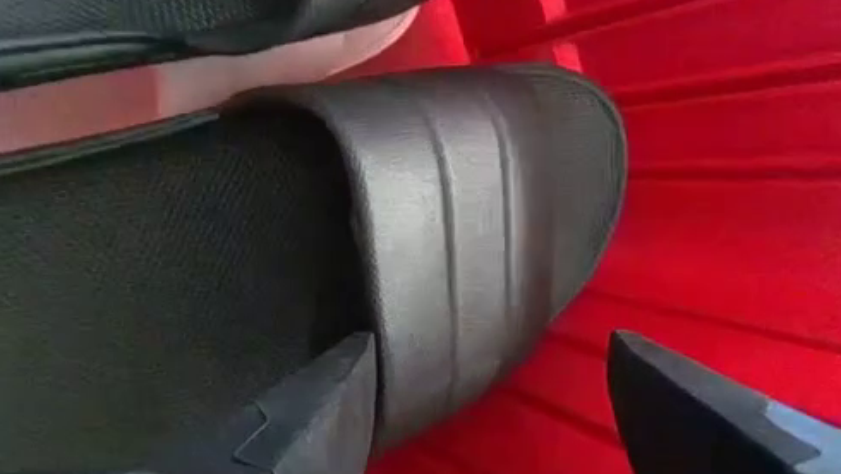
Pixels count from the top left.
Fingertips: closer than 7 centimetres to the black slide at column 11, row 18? nope
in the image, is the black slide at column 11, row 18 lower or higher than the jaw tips higher
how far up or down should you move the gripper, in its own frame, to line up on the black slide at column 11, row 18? up 6.2 centimetres
